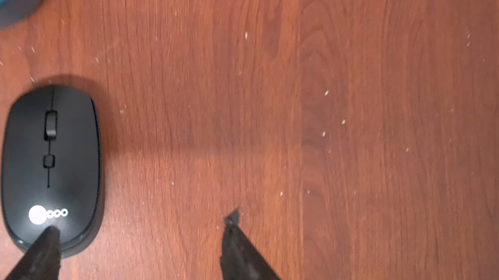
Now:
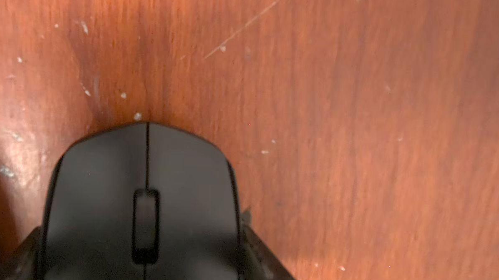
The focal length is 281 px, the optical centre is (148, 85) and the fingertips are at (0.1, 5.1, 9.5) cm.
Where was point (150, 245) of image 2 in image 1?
[52, 133]
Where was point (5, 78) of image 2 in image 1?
out of view
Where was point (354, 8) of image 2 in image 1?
[155, 43]
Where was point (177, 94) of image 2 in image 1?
[76, 80]
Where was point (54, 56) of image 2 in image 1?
[18, 62]
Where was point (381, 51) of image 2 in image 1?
[171, 62]
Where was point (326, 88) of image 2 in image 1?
[148, 80]
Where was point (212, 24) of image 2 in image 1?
[91, 49]
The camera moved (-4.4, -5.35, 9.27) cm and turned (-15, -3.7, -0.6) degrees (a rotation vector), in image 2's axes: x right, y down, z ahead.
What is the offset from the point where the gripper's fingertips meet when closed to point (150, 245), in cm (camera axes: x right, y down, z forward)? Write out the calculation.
Match in image 1: (52, 133)
Lens distortion: small
With the camera's turn undone = (52, 133) rotated by (15, 3.7, 0.6) degrees = (73, 58)
Disparity in y = 58 − 245 = -187 px
Pixels from centre = 58 − 85 = -27 px
Depth = (focal length × move down − pixels from centre × move ahead) / disparity = (281 × (-5.35) − (-27) × 9.27) / (-187) = (-1503.35 − (-250.29)) / (-187) = -1253.06 / (-187) = 6.7 cm
Right of the camera ≈ 0.1 cm
Down from the camera ≈ 3.5 cm
From the fingertips = (right, down, depth) − fingertips = (0.1, 3.5, 6.7) − (0.1, 5.1, 9.5) = (0.0, -1.6, -2.8) cm
Would the fingertips close on that exact spot? no
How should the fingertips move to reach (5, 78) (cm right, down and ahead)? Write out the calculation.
Match in image 1: out of view, so can't triangulate
Estimated depth ≈ 8.1 cm
Right of the camera = (x − centre x) × depth / focal length = (5 − 148) × 8.1 / 281 = -4.1 cm
Down from the camera = (y − centre y) × depth / focal length = (78 − 85) × 8.1 / 281 = -0.2 cm
From the fingertips = (right, down, depth) − fingertips = (-4.1, -0.2, 8.1) − (0.1, 5.1, 9.5) = (-4.2, -5.3, -1.4) cm
Would the fingertips close on that exact spot? no
